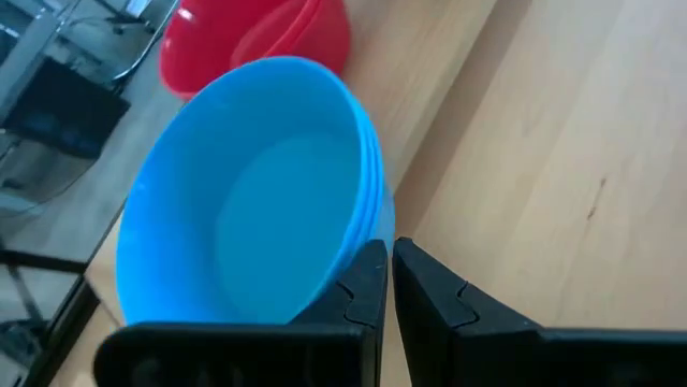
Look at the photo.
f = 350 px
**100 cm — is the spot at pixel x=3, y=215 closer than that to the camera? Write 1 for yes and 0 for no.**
0

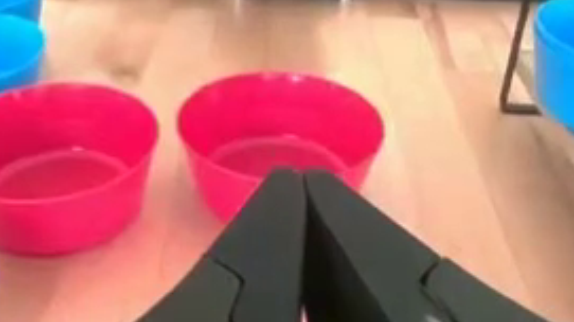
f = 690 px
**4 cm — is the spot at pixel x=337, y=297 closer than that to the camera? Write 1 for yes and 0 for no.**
0

